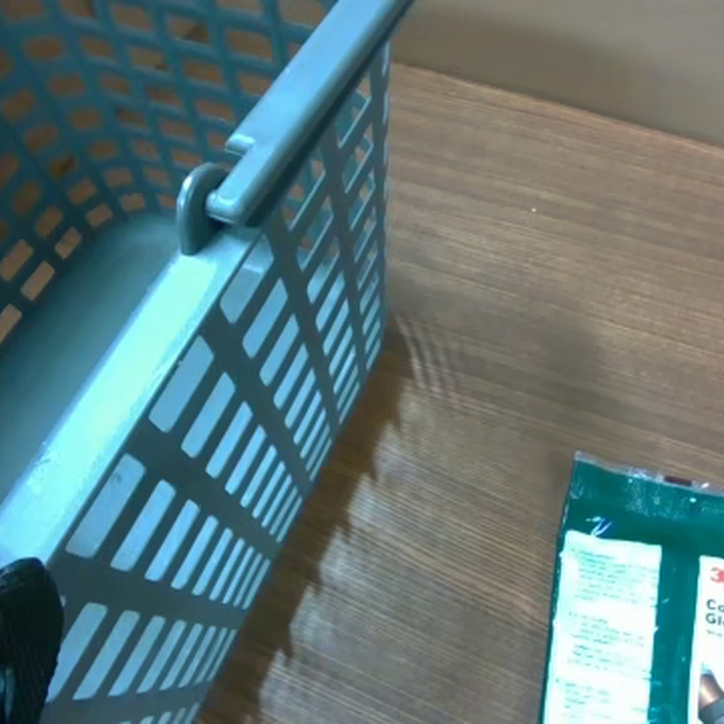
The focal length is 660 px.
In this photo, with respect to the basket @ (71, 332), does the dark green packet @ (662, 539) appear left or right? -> right
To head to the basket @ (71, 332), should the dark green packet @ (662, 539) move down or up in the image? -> up
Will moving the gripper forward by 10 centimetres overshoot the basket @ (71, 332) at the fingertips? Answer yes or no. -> no
